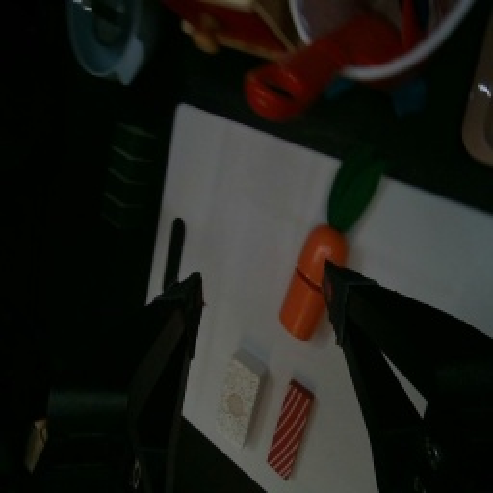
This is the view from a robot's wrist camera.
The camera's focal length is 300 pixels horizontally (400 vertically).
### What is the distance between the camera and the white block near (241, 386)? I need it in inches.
12.3 in

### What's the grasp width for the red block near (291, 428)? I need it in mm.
26 mm

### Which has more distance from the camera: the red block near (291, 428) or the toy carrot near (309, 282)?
The red block

